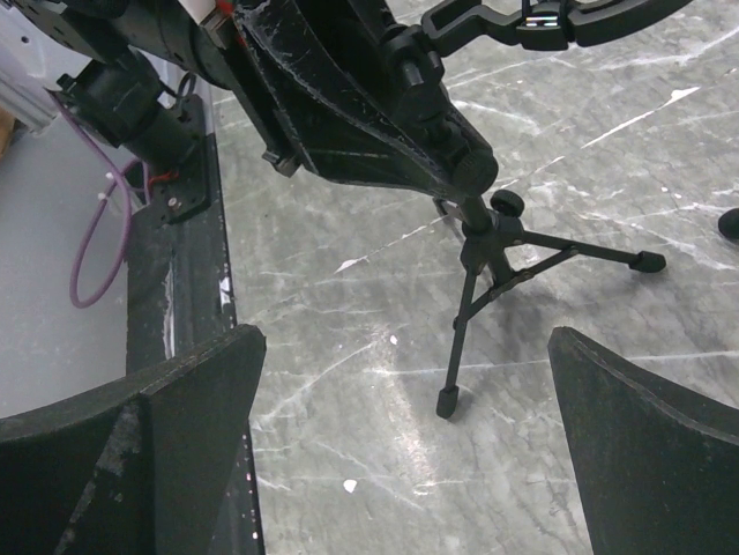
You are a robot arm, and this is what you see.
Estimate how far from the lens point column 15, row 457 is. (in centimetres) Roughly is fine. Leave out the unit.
7
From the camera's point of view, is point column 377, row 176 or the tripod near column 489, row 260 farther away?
tripod near column 489, row 260
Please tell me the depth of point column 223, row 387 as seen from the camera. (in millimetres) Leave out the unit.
128
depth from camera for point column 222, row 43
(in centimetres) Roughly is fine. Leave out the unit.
20
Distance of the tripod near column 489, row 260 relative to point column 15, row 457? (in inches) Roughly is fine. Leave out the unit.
10
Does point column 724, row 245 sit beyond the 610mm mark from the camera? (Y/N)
N
